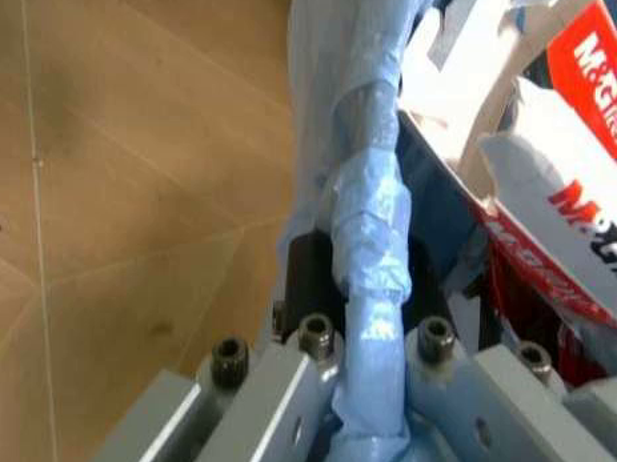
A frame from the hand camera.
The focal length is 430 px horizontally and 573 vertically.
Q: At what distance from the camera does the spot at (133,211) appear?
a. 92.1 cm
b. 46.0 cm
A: b.
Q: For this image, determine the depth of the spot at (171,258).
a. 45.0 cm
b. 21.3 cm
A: a.
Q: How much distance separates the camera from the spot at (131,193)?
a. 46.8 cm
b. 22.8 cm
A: a.
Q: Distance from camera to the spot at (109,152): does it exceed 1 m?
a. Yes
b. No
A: b.
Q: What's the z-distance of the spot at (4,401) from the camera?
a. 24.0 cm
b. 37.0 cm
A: b.
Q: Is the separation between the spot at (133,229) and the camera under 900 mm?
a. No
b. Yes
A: b.
